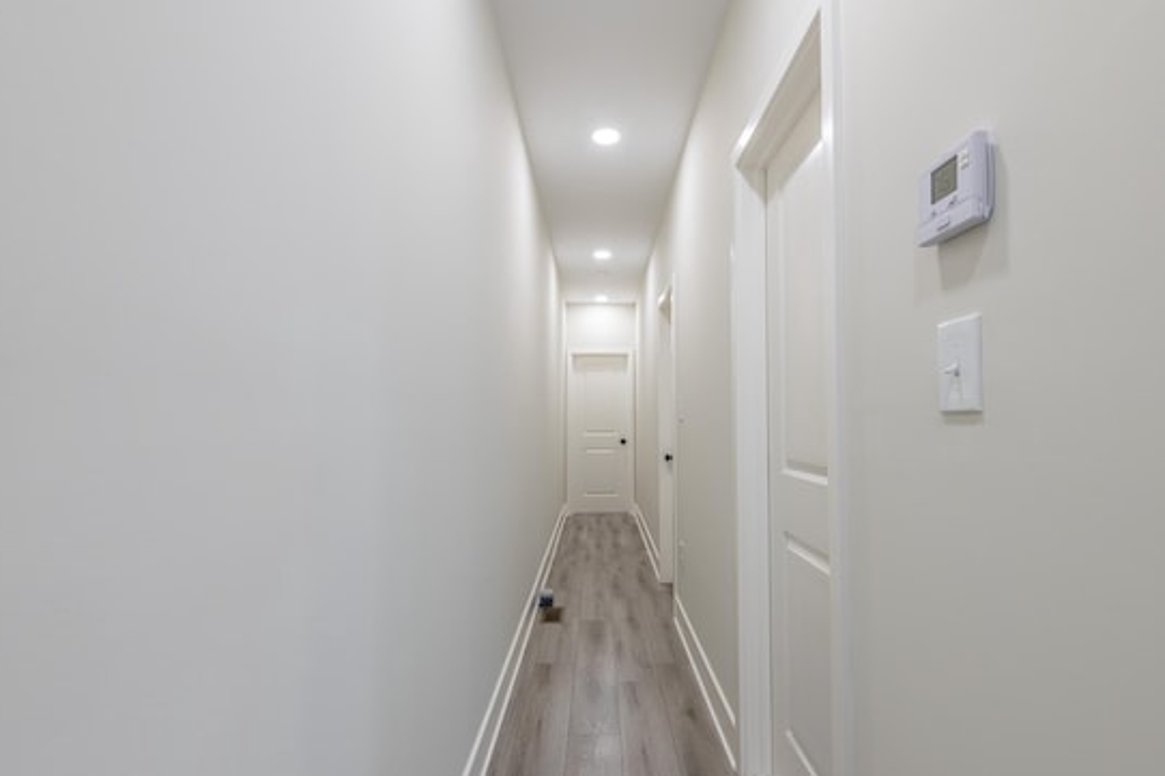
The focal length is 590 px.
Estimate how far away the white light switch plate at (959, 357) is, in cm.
81.4
